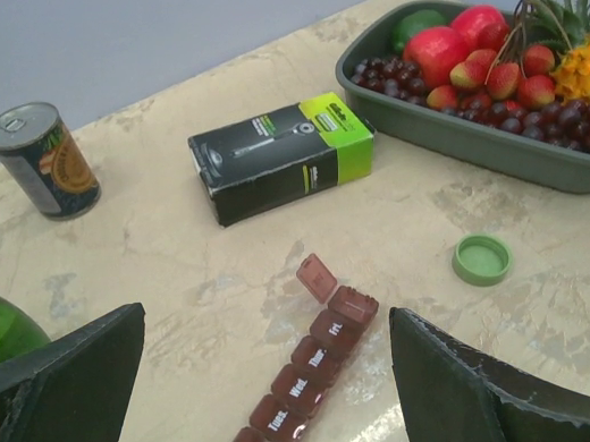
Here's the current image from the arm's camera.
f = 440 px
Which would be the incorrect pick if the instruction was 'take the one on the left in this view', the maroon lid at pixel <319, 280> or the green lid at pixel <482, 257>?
the green lid

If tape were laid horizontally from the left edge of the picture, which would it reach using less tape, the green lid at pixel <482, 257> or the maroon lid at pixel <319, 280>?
the maroon lid

